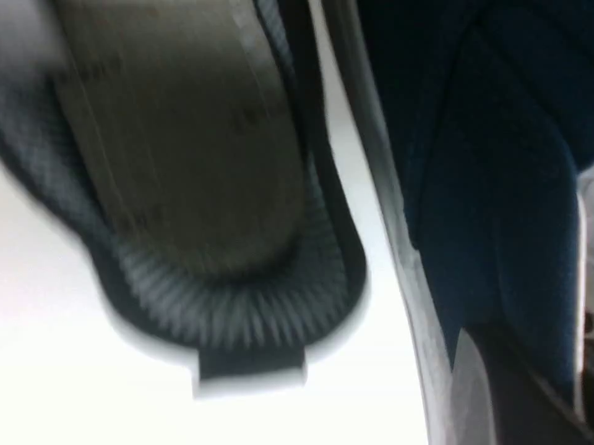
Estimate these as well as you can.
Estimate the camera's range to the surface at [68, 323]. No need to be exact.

About 27 centimetres

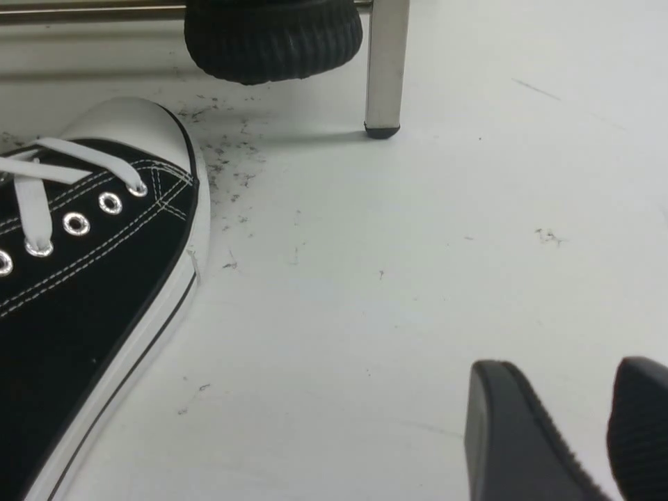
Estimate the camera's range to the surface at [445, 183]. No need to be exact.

About 36 centimetres

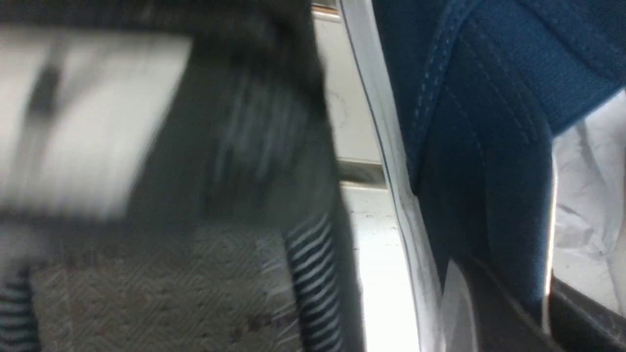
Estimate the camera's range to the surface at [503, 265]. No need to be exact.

About 11 centimetres

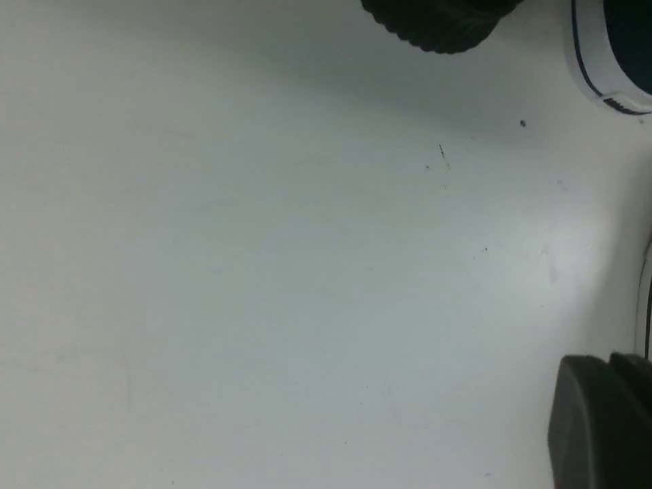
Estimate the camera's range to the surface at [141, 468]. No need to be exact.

About 28 centimetres

